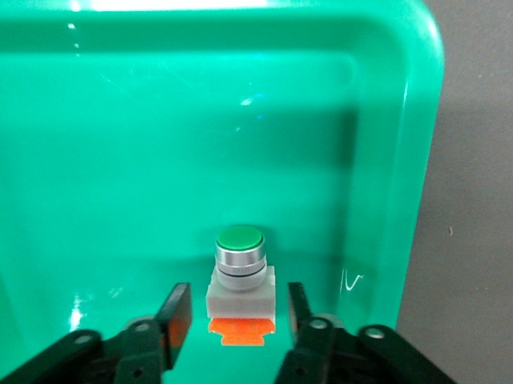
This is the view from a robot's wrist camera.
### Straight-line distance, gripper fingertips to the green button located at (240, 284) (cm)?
1.7

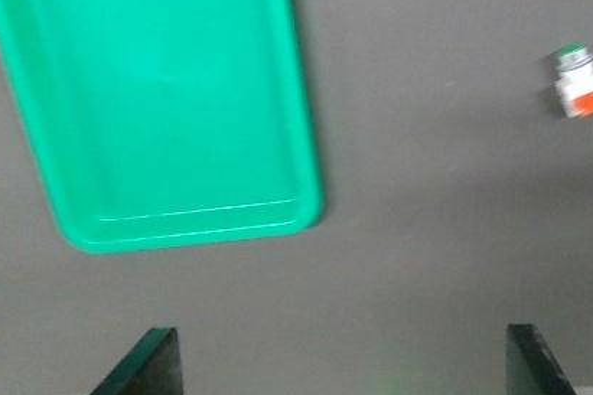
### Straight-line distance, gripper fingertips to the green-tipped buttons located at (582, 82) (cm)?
41.6

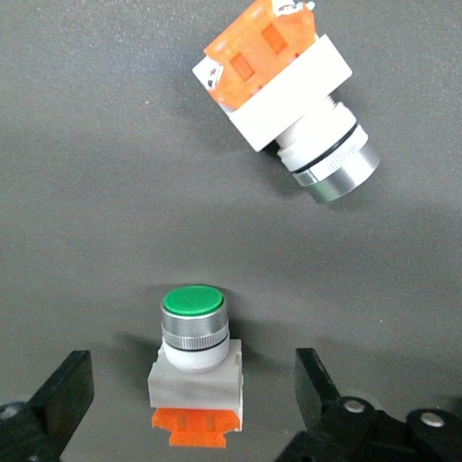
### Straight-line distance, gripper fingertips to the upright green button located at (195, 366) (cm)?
2.2

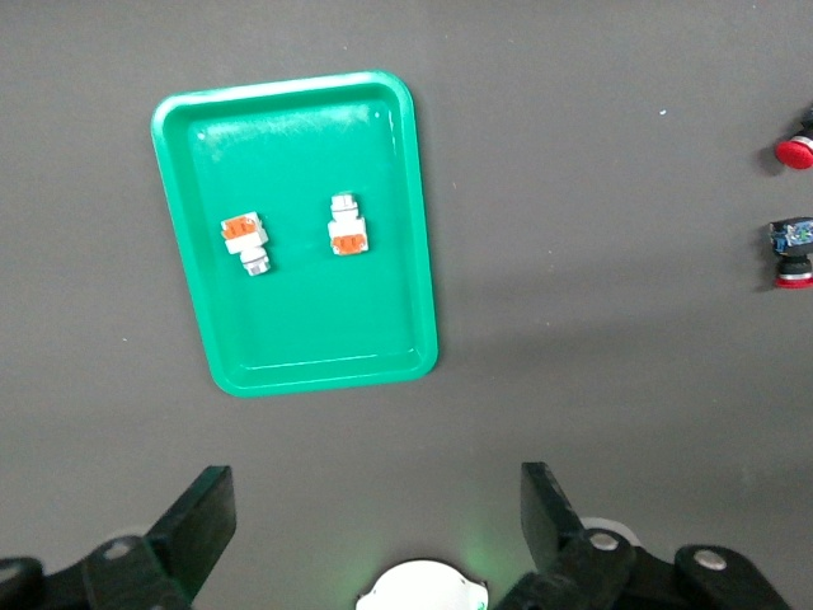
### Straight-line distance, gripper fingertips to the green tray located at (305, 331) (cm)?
43.3

